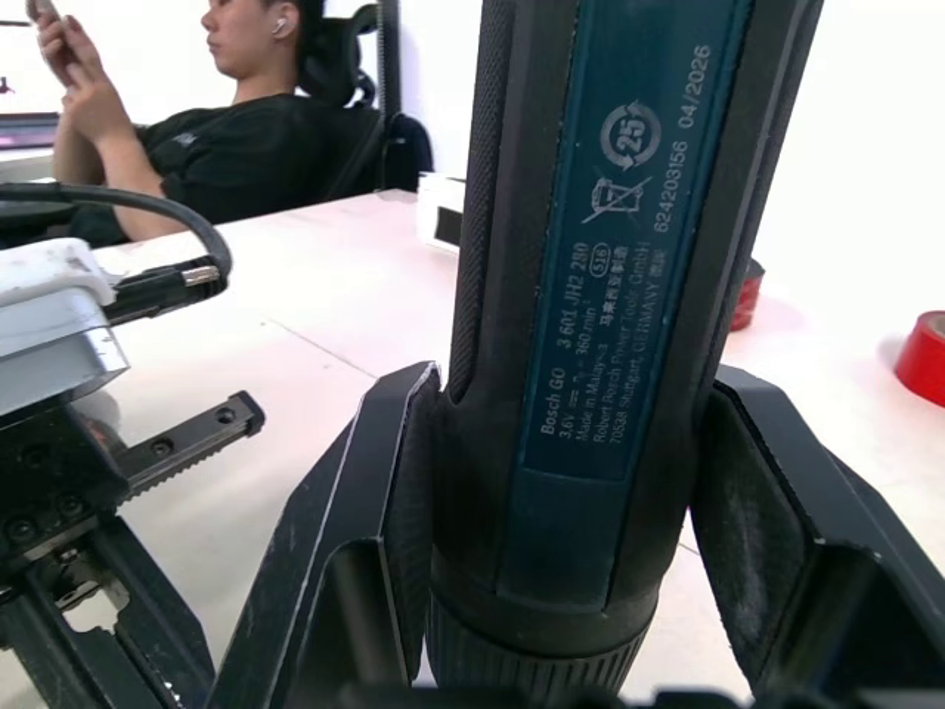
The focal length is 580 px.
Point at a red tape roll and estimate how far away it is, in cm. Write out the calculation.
Position in the image: (920, 368)
Edge pixels: (919, 318), (919, 395)
Span in pixels = 395 − 318 = 77 px
Real span ≈ 6.0 cm
Distance = focal length × real span ÷ span in pixels = 580 × 6.0 ÷ 77 = 45.2 cm
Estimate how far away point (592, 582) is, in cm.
7.9
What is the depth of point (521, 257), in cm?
6.6
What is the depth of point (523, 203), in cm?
6.4
